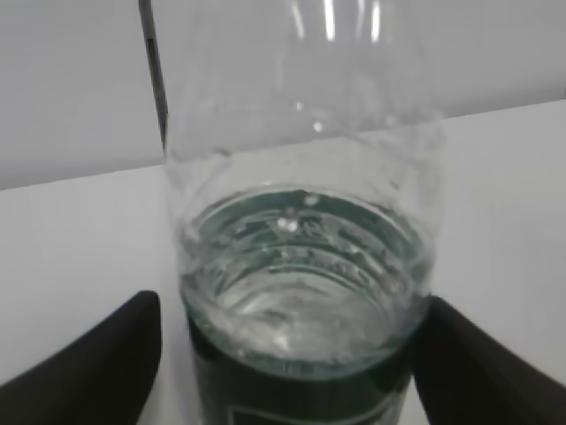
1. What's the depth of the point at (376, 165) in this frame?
Approximately 0.32 meters
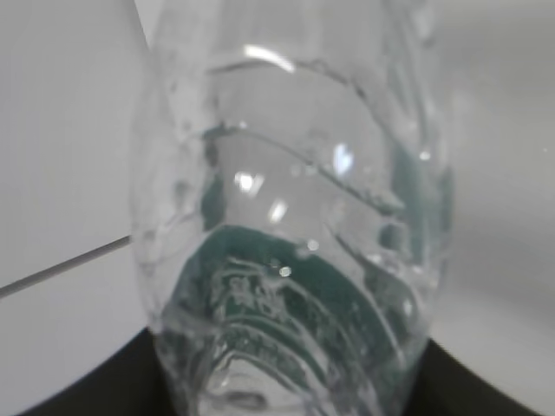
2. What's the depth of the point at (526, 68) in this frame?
Approximately 0.17 meters
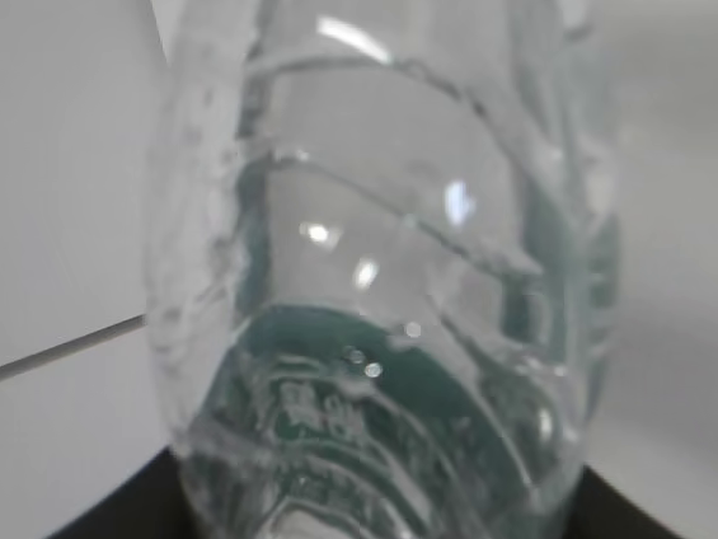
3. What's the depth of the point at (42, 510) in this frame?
Approximately 0.36 meters
